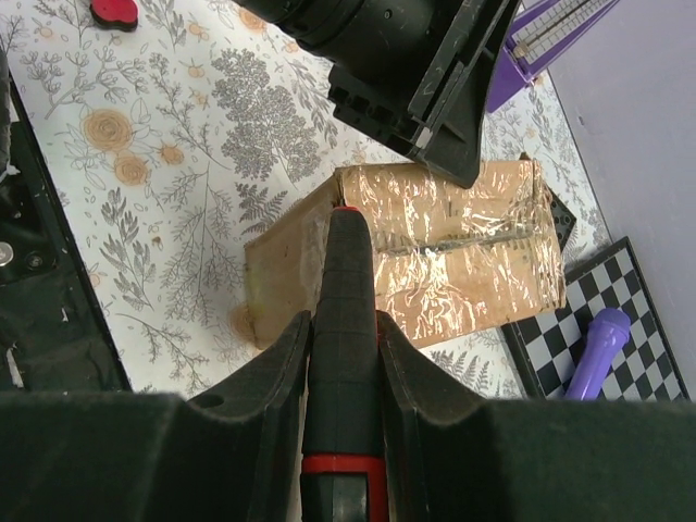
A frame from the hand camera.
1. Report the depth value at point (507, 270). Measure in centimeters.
27.1 cm or so.
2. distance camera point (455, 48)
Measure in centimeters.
18.5 cm from the camera.
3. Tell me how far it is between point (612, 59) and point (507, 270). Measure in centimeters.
Around 56.5 cm, point to point.
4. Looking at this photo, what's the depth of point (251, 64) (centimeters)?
I'd say 45.3 cm.
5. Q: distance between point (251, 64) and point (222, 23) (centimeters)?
I get 5.1 cm.
